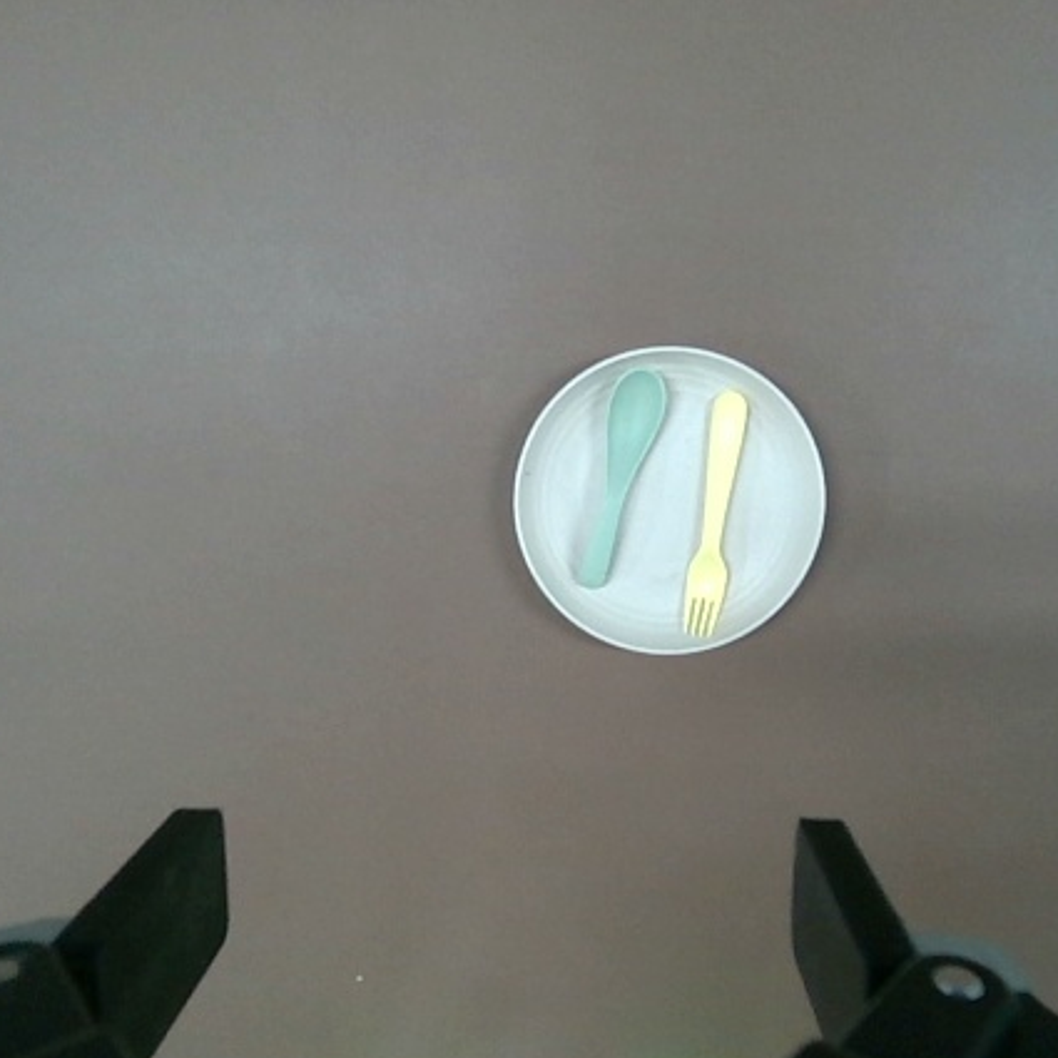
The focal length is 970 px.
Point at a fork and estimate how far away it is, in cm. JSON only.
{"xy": [728, 411], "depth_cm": 62.2}
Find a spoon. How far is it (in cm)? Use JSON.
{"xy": [641, 392], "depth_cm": 62.1}
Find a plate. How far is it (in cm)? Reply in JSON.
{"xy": [777, 499], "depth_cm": 63.3}
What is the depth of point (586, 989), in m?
0.680
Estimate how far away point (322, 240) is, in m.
0.624
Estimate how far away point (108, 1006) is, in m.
0.116
